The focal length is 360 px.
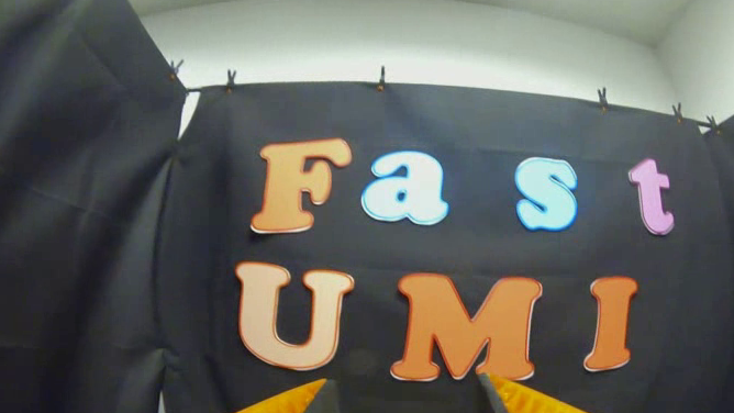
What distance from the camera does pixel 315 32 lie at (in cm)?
187.1

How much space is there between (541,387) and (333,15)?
228.9 cm

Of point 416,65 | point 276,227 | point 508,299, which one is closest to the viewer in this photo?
point 508,299

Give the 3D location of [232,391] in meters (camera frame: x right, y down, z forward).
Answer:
(-0.384, 0.572, 0.792)

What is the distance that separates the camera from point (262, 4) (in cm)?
191.7

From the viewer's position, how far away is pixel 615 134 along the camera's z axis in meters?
0.772

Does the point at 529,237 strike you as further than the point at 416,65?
No

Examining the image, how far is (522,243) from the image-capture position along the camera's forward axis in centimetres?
74.1

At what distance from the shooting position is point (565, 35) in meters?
1.834

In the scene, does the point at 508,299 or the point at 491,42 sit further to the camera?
the point at 491,42

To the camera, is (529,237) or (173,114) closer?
(529,237)

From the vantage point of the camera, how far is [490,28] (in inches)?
72.81

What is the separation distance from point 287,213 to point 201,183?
0.277m

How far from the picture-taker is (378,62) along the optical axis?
5.966 ft

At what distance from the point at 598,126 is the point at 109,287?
1342 mm

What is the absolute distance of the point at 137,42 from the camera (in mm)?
690

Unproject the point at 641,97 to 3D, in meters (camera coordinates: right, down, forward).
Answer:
(1.642, -0.763, 1.553)

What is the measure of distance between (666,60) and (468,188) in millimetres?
2269

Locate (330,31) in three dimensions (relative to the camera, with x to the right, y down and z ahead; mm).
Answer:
(-246, -1192, 1869)

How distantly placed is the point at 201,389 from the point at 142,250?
442 mm

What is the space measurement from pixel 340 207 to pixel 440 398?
1.926ft

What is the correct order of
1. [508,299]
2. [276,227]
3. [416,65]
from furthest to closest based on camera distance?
[416,65]
[276,227]
[508,299]

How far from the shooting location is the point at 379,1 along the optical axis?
190.1cm
